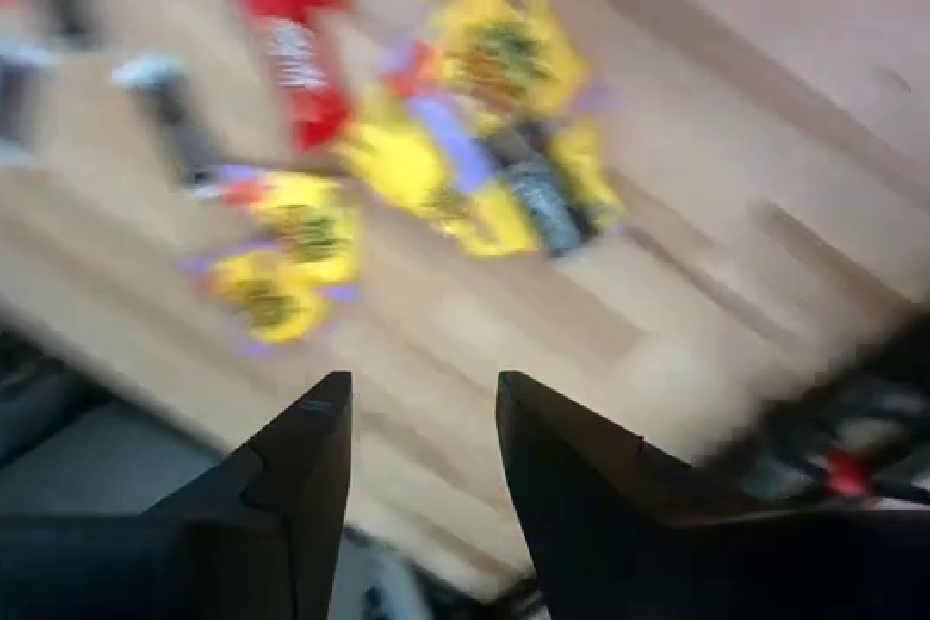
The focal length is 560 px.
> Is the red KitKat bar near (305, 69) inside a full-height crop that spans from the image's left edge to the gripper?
yes
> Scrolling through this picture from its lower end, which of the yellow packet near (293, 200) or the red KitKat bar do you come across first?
the yellow packet
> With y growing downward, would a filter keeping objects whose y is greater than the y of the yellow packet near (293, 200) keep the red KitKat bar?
no
